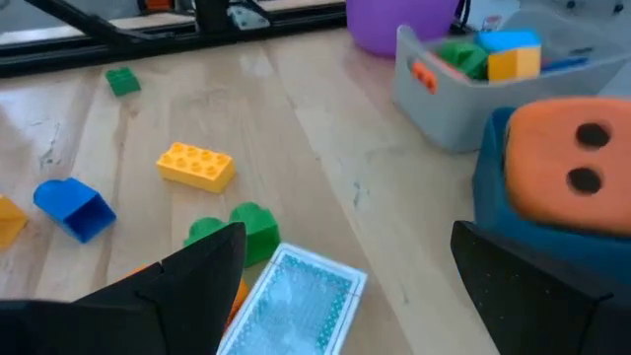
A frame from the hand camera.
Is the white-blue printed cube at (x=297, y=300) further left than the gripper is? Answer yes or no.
yes

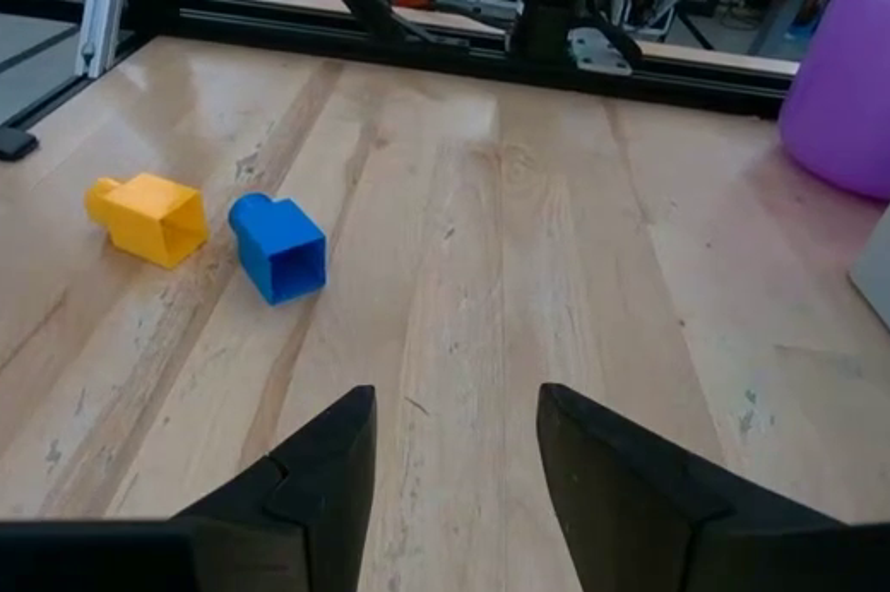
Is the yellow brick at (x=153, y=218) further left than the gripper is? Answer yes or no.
yes

